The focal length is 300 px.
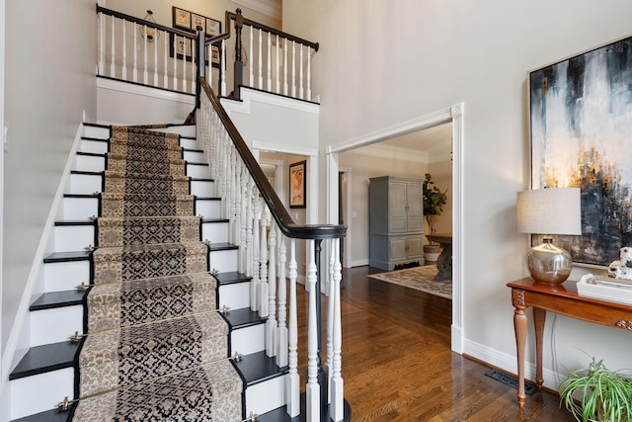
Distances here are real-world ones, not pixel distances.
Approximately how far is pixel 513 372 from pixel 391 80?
2.82m

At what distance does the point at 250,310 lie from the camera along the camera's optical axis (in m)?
1.85

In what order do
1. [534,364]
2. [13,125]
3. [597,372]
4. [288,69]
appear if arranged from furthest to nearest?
[288,69] > [534,364] > [597,372] > [13,125]

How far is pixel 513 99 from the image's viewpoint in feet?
7.37

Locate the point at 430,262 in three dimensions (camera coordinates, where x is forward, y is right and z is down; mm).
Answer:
(6875, 2573, 1158)

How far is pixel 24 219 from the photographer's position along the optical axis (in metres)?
1.38

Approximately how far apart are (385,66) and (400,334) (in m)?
2.77

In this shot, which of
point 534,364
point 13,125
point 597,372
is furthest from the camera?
point 534,364

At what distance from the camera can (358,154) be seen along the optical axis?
647cm

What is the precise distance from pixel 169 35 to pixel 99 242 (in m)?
4.25

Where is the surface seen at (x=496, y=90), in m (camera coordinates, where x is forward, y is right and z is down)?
(2.34, 1.39, -0.93)

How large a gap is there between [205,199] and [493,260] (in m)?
2.34

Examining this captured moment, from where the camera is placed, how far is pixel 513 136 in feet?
7.37

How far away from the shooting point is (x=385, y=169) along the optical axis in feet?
22.7

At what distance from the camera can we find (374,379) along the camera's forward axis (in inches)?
84.8

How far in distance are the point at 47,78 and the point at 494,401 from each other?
3306 millimetres

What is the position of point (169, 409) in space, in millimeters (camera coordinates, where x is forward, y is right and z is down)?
(1228, -591, 800)

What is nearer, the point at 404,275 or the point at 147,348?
the point at 147,348

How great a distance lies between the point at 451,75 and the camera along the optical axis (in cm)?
264

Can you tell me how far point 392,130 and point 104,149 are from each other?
2.78 m

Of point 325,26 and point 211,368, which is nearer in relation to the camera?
point 211,368

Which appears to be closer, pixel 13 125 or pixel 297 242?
pixel 13 125

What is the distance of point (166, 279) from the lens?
1854mm
